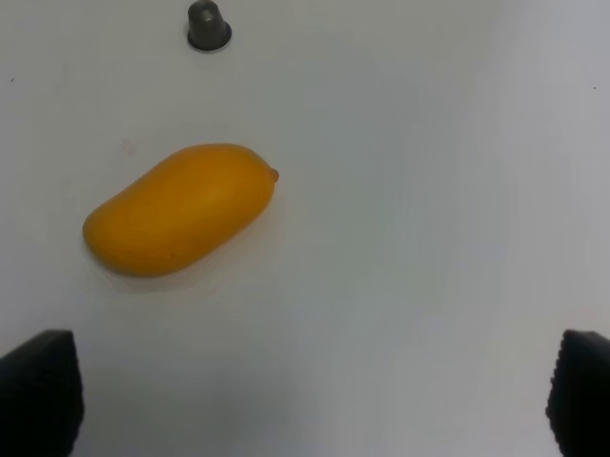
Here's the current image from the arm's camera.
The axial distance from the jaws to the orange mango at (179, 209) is 22.0 cm.
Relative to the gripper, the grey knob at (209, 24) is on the left.
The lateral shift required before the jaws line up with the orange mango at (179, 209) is 7.7 cm left.
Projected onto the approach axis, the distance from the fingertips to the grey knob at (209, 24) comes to 37.0 cm.
